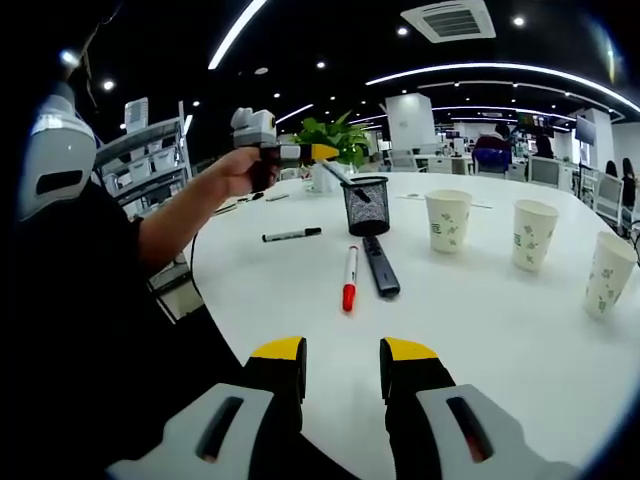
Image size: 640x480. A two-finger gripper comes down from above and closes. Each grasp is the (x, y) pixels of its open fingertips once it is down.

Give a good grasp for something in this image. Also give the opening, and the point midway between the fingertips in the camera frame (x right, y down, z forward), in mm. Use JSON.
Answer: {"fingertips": [[338, 278], [365, 276]], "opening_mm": 35, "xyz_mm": [20, 43, 266]}

